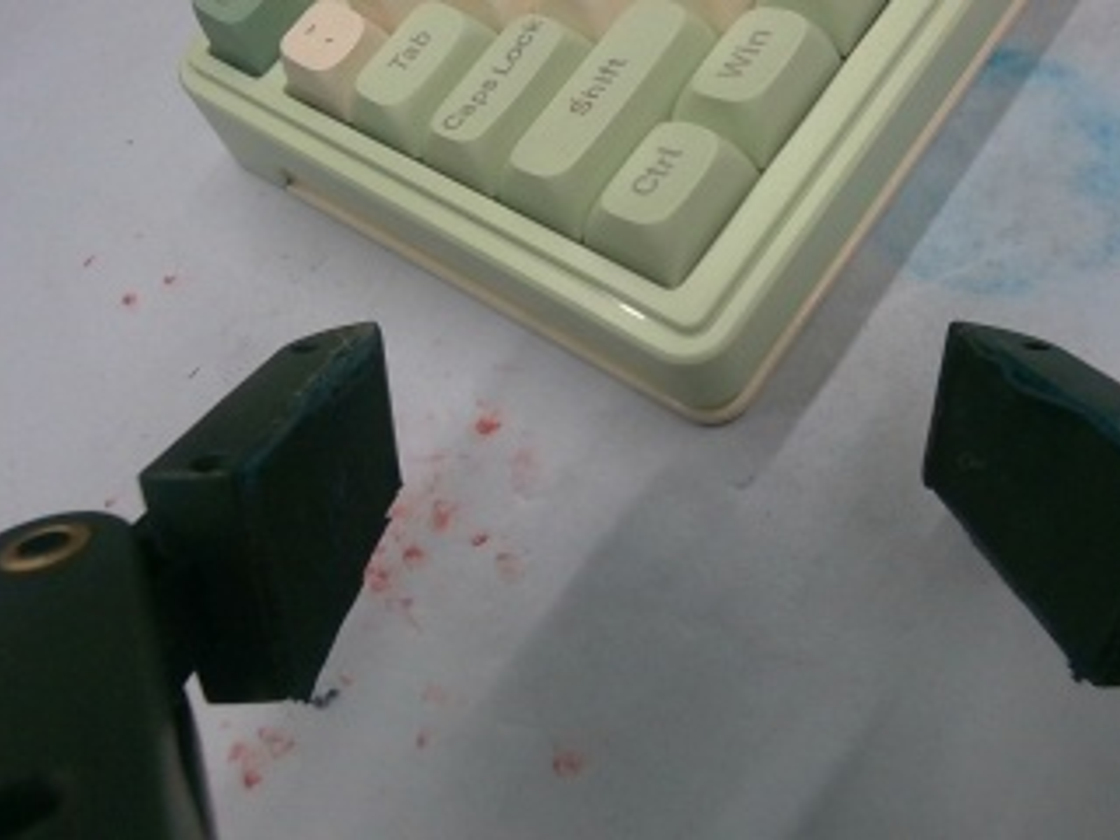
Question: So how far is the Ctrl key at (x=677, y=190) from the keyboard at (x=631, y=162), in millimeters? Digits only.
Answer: 10

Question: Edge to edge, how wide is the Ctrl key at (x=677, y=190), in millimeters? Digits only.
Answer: 22

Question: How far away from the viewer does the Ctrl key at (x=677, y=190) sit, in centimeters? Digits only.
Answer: 10.8

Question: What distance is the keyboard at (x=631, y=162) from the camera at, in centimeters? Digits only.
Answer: 11.3

